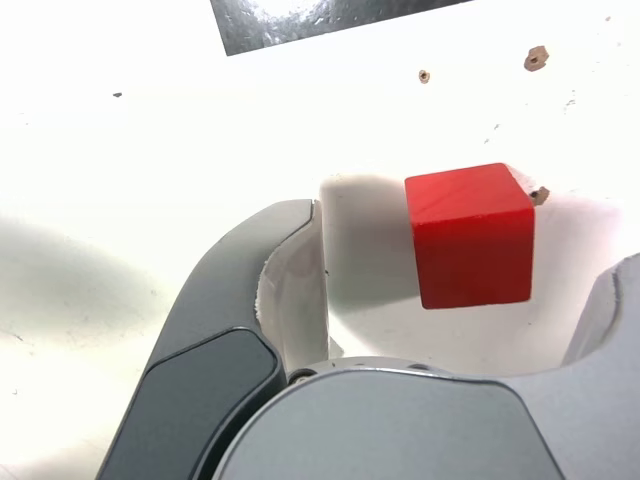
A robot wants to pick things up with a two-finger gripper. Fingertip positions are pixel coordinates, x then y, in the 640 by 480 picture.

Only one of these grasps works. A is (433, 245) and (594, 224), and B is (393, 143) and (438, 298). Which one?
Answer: B

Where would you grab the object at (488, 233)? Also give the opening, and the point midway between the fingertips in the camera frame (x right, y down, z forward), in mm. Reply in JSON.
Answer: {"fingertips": [[384, 231], [541, 211]], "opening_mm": 62, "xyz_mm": [59, -8, 161]}

